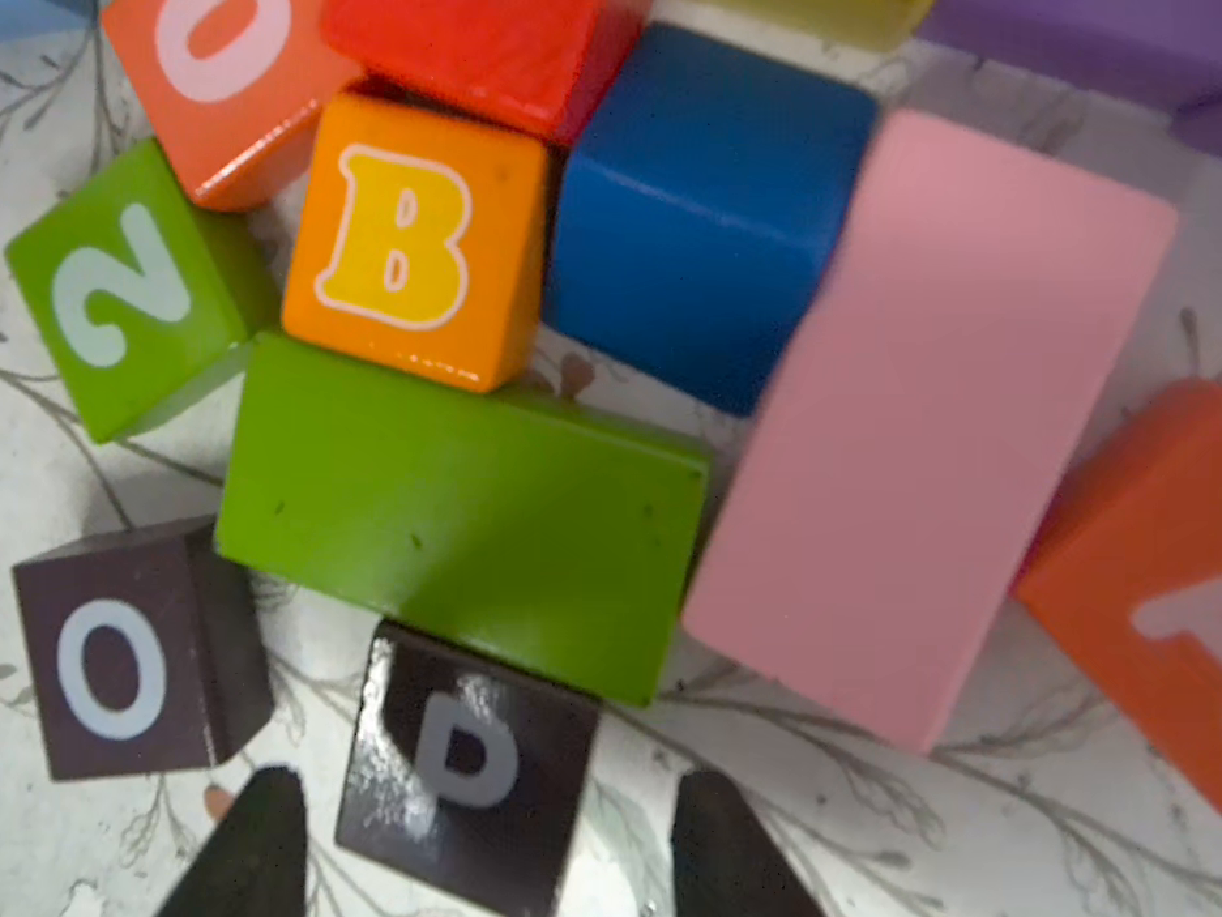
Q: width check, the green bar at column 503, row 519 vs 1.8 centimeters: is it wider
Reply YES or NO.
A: YES.
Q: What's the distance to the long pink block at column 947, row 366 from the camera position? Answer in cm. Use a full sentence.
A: The long pink block at column 947, row 366 is at a depth of 9.4 centimeters.
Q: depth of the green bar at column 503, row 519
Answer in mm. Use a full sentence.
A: The z-distance from the camera to the green bar at column 503, row 519 is 108 millimeters.
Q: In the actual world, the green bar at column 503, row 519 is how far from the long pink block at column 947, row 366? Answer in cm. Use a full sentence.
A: Taking depth into account, the green bar at column 503, row 519 and the long pink block at column 947, row 366 are 5.2 centimeters apart.
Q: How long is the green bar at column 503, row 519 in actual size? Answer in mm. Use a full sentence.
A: The longest visible dimension of the green bar at column 503, row 519 is 60 millimeters.
